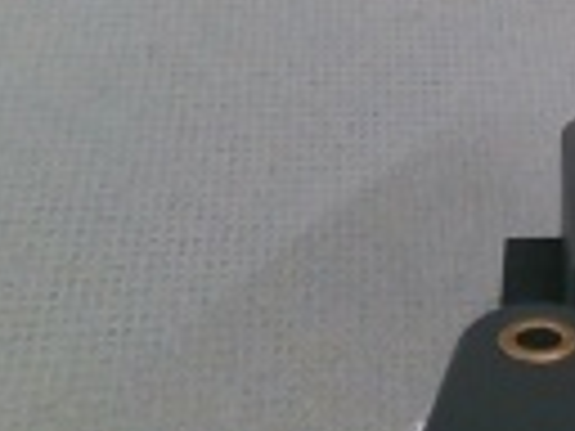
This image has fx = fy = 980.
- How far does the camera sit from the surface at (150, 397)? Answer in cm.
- 12.7 centimeters
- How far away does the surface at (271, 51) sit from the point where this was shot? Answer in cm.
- 15.9 centimeters
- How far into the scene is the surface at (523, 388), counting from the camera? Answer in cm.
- 6.6 centimeters
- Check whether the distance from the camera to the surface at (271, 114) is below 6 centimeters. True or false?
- false
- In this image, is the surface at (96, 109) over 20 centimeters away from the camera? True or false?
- false
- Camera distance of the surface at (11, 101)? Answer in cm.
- 15.0 centimeters
